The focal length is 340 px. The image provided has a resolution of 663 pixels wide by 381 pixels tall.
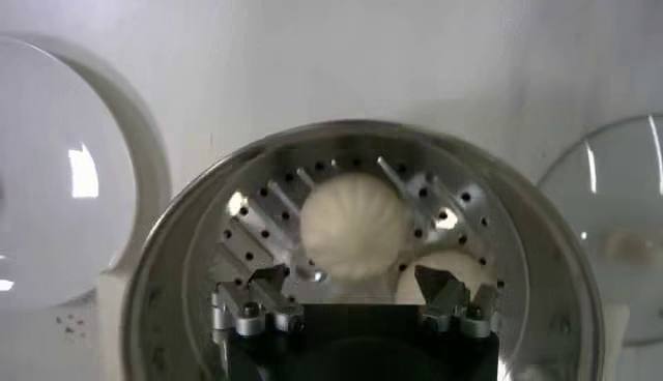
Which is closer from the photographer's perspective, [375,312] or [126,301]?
[375,312]

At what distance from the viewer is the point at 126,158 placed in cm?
38.2

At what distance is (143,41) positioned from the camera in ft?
1.243

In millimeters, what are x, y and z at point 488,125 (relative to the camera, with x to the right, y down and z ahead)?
(177, -77, 391)

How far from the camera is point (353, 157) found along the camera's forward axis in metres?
0.260

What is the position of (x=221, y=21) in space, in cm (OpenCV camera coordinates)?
(-12.7, -18.9, 37.4)

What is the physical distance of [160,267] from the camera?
0.233m

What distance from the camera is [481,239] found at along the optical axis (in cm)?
26.9

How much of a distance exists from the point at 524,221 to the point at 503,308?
0.272ft

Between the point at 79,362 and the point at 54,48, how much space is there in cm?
40.7

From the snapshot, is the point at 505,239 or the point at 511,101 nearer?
the point at 505,239

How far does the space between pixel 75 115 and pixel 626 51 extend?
2.061 ft

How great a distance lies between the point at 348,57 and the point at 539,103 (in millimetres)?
225

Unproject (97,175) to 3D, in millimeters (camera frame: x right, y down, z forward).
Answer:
(-284, -20, 402)

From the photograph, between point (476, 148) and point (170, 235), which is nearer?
point (476, 148)

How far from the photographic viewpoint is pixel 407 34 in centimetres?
37.5

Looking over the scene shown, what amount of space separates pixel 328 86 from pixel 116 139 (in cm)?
24.8

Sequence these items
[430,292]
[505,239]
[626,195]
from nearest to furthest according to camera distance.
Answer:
1. [430,292]
2. [505,239]
3. [626,195]

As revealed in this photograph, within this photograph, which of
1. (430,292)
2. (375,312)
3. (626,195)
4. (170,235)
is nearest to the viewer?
(375,312)

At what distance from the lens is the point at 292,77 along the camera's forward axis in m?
0.385

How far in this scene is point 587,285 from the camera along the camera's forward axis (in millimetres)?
203

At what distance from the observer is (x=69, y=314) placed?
1.472 ft

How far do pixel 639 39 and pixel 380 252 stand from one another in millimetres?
397
